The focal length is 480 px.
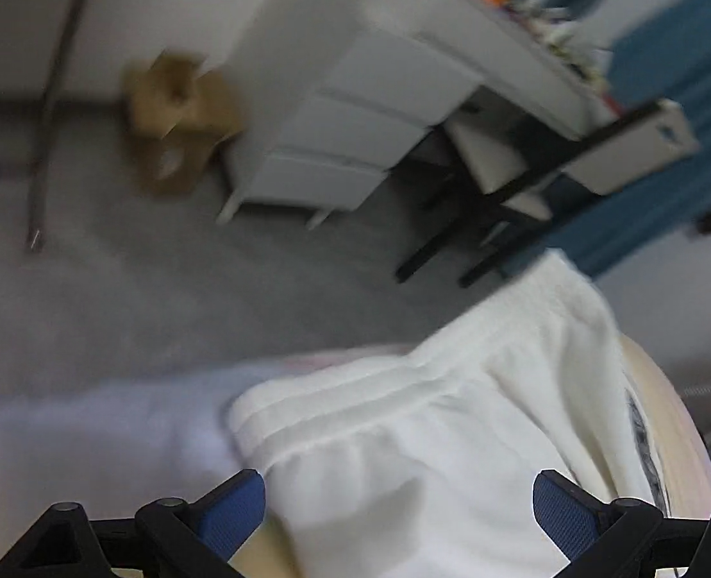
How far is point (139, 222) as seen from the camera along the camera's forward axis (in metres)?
1.18

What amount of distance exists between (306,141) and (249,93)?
0.22 meters

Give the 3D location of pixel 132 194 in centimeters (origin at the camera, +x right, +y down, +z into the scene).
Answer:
(-61.0, -27.3, 122.0)

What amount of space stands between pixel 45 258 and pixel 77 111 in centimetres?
53.3

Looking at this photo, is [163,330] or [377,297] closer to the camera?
[163,330]

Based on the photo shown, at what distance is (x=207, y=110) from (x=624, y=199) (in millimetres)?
1604

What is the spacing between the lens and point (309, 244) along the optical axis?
1504 millimetres

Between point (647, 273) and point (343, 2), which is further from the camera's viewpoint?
point (647, 273)

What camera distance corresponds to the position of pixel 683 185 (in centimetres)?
159.0

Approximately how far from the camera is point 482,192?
4.510 feet

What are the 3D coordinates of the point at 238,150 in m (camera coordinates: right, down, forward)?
(-0.308, -0.367, 1.222)

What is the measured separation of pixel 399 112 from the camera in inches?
45.40

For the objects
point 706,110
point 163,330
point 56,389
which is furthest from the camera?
point 706,110

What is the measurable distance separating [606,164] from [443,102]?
0.53 m

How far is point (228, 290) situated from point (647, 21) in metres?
2.06

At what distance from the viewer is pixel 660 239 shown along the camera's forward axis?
1.77m

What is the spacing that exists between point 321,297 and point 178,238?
442 mm

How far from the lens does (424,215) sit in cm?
200.1

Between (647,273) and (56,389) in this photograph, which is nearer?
(56,389)

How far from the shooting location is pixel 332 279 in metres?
1.47

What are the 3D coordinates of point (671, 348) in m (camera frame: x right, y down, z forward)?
(1.299, 0.212, 1.695)

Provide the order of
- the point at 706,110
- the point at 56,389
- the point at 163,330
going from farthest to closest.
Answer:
the point at 706,110 > the point at 163,330 > the point at 56,389

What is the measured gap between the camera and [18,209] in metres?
0.99
